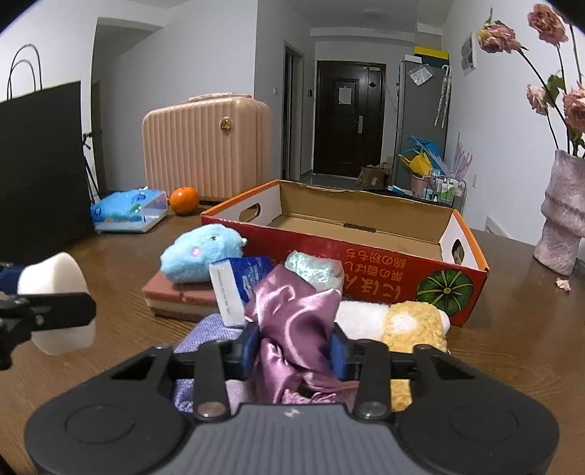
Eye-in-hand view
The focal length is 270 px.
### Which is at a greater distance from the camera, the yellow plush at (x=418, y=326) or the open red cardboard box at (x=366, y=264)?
The open red cardboard box, it's more distant.

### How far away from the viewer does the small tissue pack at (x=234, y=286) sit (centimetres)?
The depth is 20.3 cm.

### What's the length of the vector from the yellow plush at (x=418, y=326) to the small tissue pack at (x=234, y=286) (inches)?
Just about 5.5 in.

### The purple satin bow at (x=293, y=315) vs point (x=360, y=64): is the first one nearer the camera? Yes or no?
Yes

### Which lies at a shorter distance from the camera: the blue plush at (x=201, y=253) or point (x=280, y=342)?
Point (x=280, y=342) is the nearer one.

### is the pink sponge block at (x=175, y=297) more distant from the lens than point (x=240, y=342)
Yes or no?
Yes

